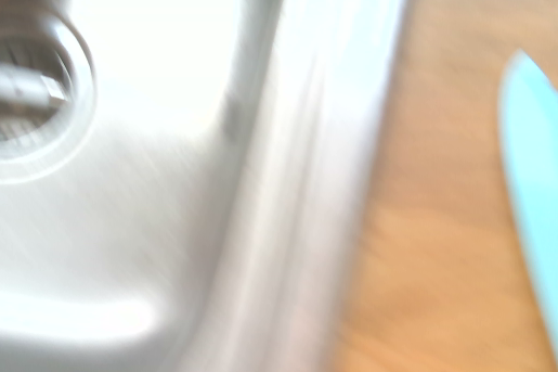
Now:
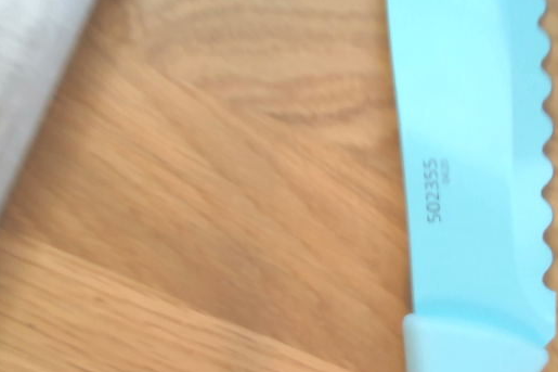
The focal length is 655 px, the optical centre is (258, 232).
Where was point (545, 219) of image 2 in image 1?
out of view
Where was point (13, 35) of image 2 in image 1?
[314, 365]
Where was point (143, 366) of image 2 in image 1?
out of view
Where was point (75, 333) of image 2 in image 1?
out of view
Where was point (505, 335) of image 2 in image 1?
out of view
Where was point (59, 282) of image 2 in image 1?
out of view
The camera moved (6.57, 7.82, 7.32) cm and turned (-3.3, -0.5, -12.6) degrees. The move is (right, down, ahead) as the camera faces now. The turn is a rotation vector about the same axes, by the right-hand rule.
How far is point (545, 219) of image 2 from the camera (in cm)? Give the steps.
In image 1: out of view, so can't triangulate
Depth ≈ 15.4 cm
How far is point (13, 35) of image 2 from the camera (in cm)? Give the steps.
In image 1: (314, 365)
Lens distortion: small
Without the rotation = (314, 365) rotated by (3.3, 0.5, 12.6) degrees = (293, 336)
Disparity in y = 336 - 35 = 301 px
Pixels from centre = 336 - 232 = 104 px
Depth = (focal length · move down - pixels from centre · move ahead) / disparity = (655 · 7.82 - 104 · 7.32) / 301 = (5122.1 - 761.28) / 301 = 4360.82 / 301 = 14.5 cm
